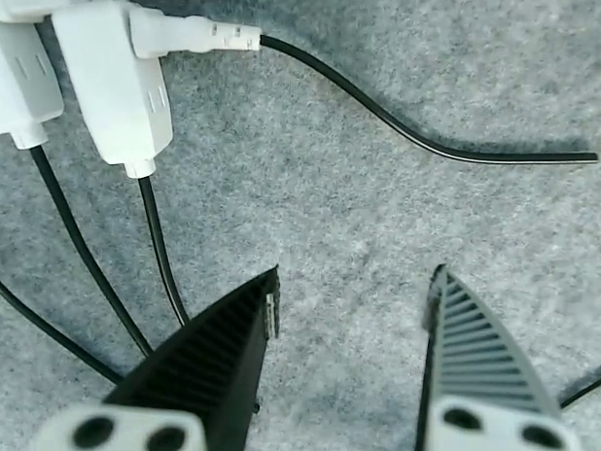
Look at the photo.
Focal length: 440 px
Give me the difference in range between the surface at column 294, row 391 and the surface at column 114, row 407, the first being farther. Use cm. No need to be exact.
16 cm
Calculate the distance from the surface at column 423, row 29 to the surface at column 4, row 139. Use cm. No need to be exact.
21 cm
Depth to the surface at column 423, row 29, please. Use cm. No need to be exact.
18 cm
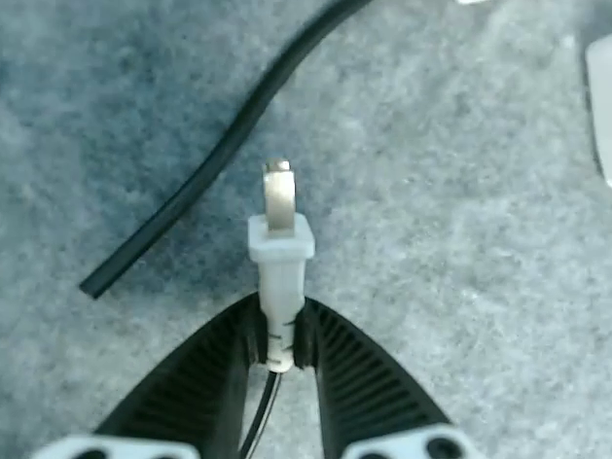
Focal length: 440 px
Calculate the distance from the surface at column 229, row 254 to the surface at column 79, row 42. Use cm. No need to be exact.
7 cm
Depth to the surface at column 177, row 335, please. Use cm. No need to be exact.
13 cm
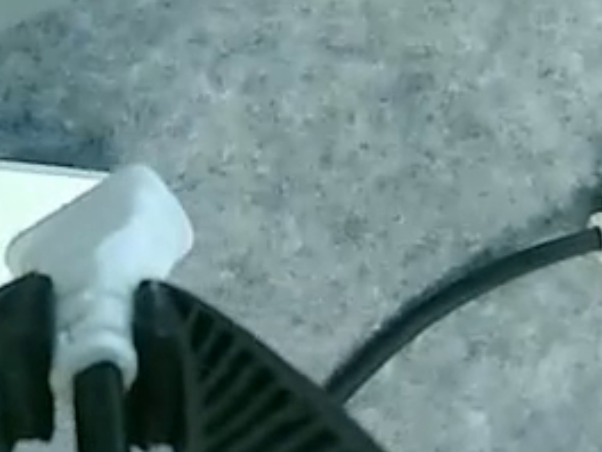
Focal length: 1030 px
Calculate the distance from the surface at column 308, row 28 to the surface at column 49, row 359. Use cm. No need to be exact.
14 cm
Depth to the surface at column 99, row 446, please. Use cm. No need to be exact.
11 cm
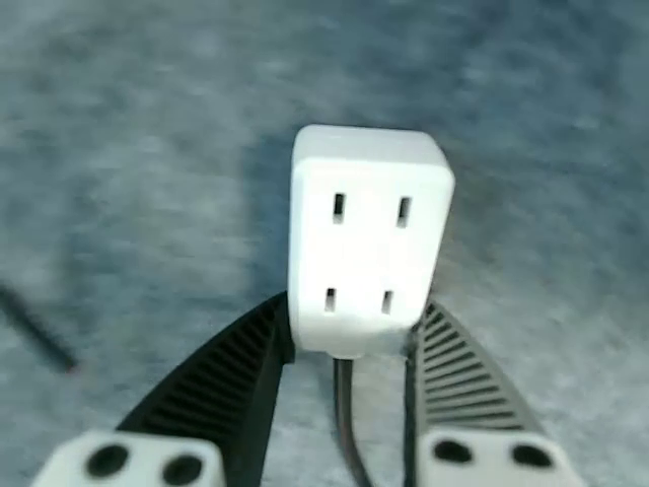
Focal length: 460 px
Calculate the distance from the surface at column 534, row 439 to the surface at column 45, row 127. Use cm. No need to be exact.
15 cm
Depth to the surface at column 499, row 345, please. Use cm. No need to be exact.
14 cm
